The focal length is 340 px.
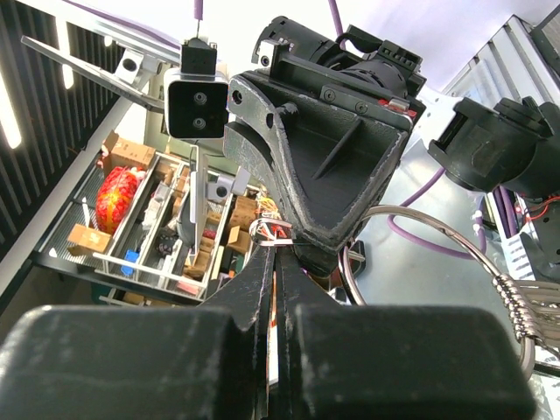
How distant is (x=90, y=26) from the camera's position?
613 millimetres

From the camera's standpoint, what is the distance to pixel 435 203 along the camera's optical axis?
1.844 ft

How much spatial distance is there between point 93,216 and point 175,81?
365.1 cm

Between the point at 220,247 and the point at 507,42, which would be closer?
the point at 507,42

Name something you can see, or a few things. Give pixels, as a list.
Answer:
- large metal ring (440, 227)

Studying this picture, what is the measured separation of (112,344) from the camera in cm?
3.2

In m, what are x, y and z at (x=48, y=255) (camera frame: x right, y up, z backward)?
(-2.128, -0.415, -3.100)

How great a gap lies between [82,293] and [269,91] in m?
3.82

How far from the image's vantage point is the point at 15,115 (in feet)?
8.38

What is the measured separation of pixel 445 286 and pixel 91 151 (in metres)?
3.90

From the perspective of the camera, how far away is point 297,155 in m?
0.16

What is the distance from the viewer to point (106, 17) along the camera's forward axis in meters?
0.61

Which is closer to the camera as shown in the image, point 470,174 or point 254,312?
point 254,312

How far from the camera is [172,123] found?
219mm

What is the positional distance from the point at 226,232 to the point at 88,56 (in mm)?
2109

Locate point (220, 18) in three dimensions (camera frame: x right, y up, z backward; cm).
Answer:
(-10.8, 34.1, -60.8)

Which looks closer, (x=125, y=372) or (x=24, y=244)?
(x=125, y=372)

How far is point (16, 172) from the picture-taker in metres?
2.74
